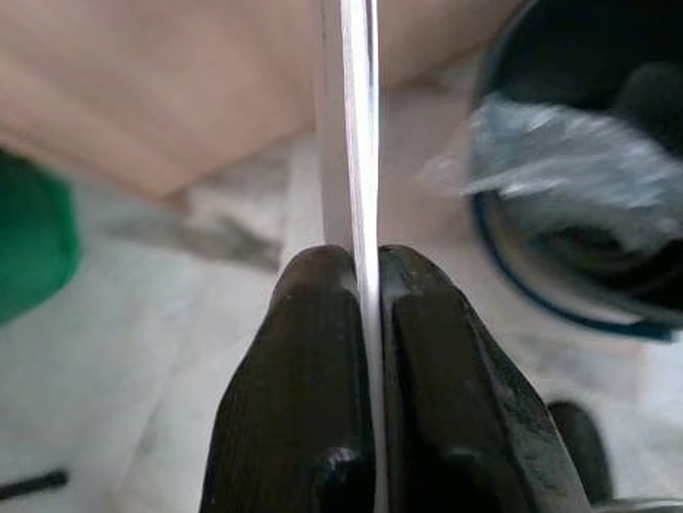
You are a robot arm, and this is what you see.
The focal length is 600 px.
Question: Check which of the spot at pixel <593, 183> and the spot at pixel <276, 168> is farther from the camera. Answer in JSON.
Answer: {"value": "spot at pixel <276, 168>"}

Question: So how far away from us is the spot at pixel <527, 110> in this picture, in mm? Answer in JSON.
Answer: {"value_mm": 463}

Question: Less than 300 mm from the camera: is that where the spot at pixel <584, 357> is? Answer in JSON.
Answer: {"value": false}

